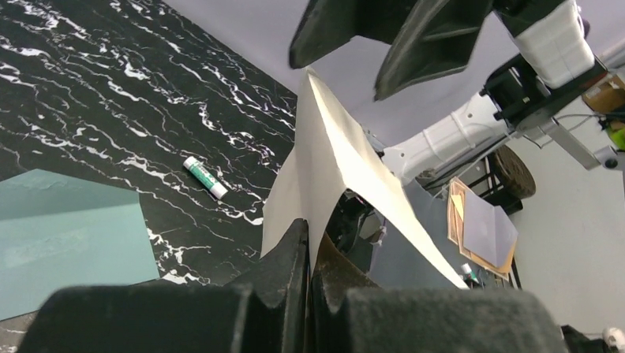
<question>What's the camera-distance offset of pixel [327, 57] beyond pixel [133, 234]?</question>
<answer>Pixel [327, 57] is farther by 34.2 cm.</answer>
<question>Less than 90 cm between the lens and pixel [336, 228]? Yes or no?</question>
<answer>Yes</answer>
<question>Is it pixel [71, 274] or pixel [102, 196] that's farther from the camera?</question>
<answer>That's pixel [102, 196].</answer>
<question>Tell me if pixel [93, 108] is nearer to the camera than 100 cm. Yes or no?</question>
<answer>Yes</answer>
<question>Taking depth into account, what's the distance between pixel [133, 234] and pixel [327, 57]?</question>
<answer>That's roughly 55.8 cm.</answer>
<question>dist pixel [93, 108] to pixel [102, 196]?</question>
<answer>Approximately 15.5 cm.</answer>
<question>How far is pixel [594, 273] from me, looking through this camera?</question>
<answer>I'd say 203.6 cm.</answer>
